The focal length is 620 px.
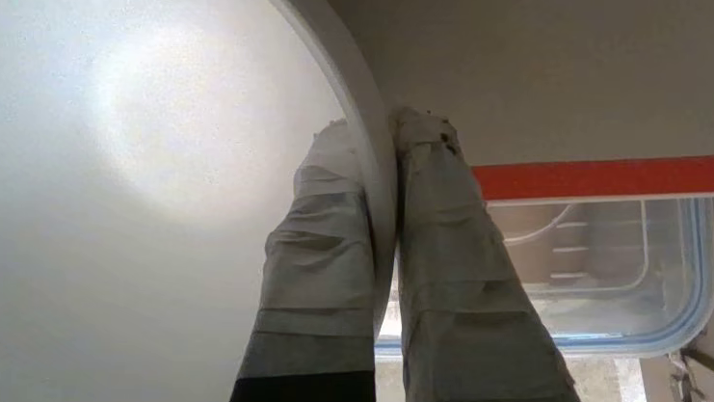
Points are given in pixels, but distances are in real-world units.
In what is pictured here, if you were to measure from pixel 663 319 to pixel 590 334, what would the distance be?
0.04 m

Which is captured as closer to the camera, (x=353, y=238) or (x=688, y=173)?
(x=353, y=238)

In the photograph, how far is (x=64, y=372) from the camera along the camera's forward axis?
14.4 cm

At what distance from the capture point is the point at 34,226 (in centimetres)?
15.5

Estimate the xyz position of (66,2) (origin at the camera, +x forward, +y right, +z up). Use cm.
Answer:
(13.7, -6.7, 4.6)

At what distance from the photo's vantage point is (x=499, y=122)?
0.570 ft

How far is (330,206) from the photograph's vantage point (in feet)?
0.33

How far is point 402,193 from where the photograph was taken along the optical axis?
10.7 cm

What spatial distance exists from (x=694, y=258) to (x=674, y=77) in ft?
0.67

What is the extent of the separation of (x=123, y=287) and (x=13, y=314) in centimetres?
2.6

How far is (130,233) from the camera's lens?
16.5 centimetres

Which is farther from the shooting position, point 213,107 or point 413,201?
point 213,107

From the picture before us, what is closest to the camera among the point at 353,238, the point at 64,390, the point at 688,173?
the point at 353,238

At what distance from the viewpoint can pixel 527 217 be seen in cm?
37.8

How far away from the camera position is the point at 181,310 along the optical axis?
159 mm

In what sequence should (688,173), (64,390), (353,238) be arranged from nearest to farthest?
(353,238), (64,390), (688,173)

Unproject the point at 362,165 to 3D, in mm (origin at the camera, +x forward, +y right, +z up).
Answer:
(101, 1, 6)

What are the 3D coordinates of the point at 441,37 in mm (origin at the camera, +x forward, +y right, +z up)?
(178, 24, 47)

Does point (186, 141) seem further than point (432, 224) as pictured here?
Yes

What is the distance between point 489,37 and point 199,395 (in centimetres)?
12.1

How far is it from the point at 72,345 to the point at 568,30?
0.15 meters

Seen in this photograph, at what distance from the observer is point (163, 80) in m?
0.16
